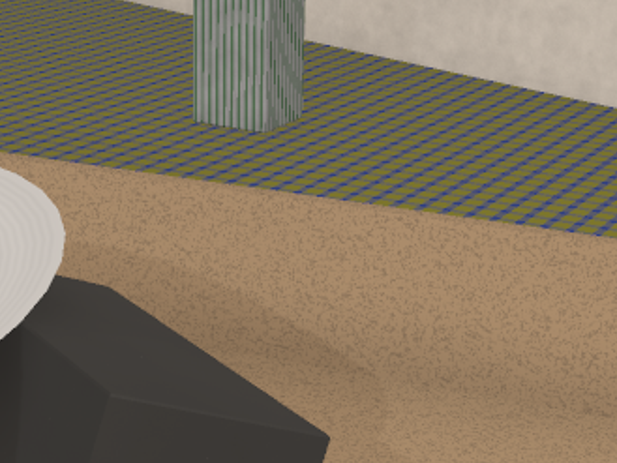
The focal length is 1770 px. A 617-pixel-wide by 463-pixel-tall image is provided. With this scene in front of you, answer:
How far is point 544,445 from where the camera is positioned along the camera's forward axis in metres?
0.678

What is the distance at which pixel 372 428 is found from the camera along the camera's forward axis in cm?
68.9

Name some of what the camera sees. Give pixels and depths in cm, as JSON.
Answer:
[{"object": "box", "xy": [137, 432], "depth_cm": 51.7}]

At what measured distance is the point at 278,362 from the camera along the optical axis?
0.752m

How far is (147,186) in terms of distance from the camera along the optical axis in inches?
29.79

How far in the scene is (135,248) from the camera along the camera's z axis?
76.7 cm

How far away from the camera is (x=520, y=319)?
708 millimetres

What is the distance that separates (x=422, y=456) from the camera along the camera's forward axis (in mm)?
665

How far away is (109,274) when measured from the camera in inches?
30.56
